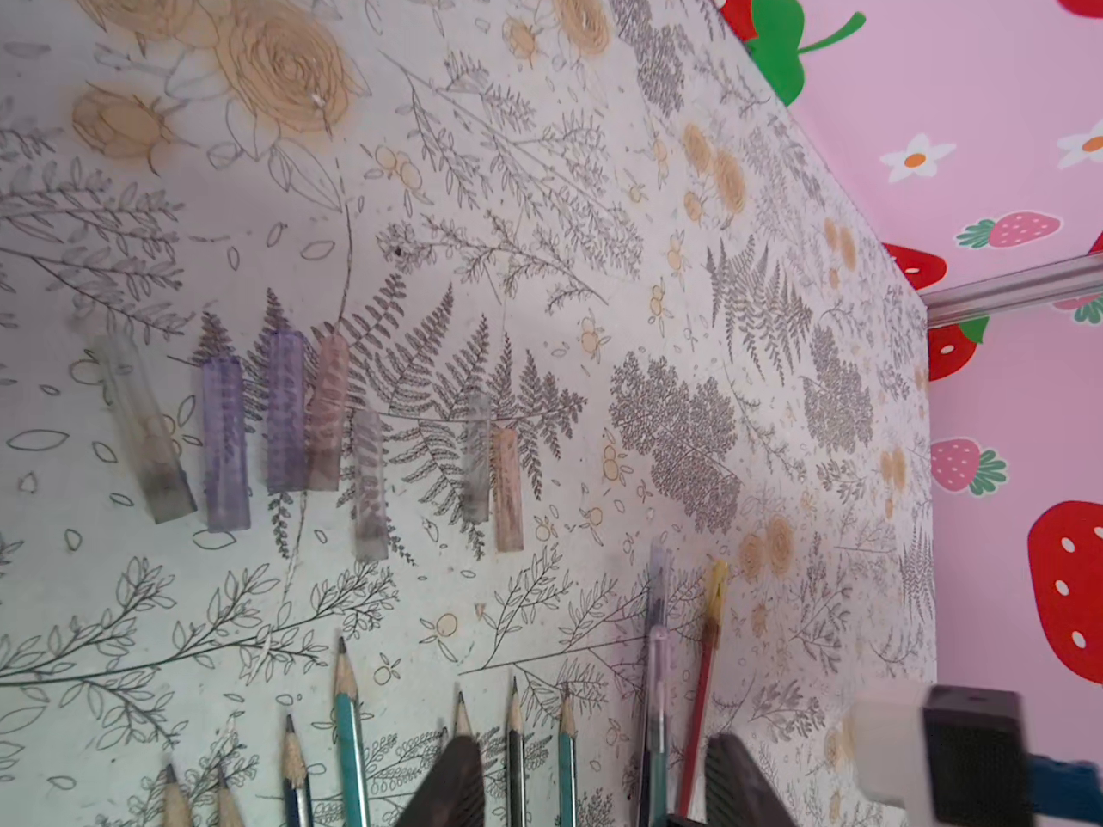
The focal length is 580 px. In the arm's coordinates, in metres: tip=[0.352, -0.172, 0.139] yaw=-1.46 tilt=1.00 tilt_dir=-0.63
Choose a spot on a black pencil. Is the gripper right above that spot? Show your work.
Black pencil: pixel (297, 789)
Going straight down, the gripper lands at: (313, 661)
Error right in the image ≈ -0.003 m
Error up in the image ≈ -0.033 m
Image right, in the arm's axes = (cos(yaw), sin(yaw)) = (cos(-1.46), sin(-1.46)) = (0.111, -0.994)
Image up, in the arm's axes = (-sin(yaw), cos(yaw)) = (0.994, 0.111)
Move = error right × image right + error up × image up = -0.003 × (0.111, -0.994) + (-0.033) × (0.994, 0.111) = (-0.033, -0.001) m
New position = tip + move = (0.352, -0.172) + (-0.033, -0.001) = (0.319, -0.173) m
Distance to move = √((-0.033)² + (-0.001)²) = 0.033 m
Lined up (within 0.02 m)? 0.033 ≥ 0.02, so no
